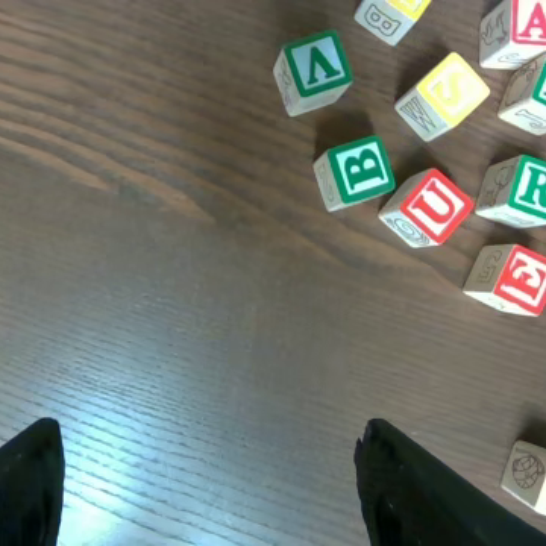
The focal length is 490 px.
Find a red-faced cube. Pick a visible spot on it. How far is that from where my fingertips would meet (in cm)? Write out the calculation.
Where the fingertips would meet: pixel (202, 448), depth ~ 9.5 cm
Red-faced cube: pixel (426, 210), depth ~ 25.7 cm
Forward = object depth - fingertip depth = 25.7 - 9.5 = 16.2 cm
Right of the fingertips ~ 11.6 cm
Down from the fingertips ~ -6.7 cm
Total distance = sqrt(forward**2 + right**2 + down**2) = sqrt(16.2**2 + 11.6**2 + (-6.7)**2) = 21.0 cm
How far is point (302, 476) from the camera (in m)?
0.285
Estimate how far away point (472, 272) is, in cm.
28.7
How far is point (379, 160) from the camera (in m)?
0.256
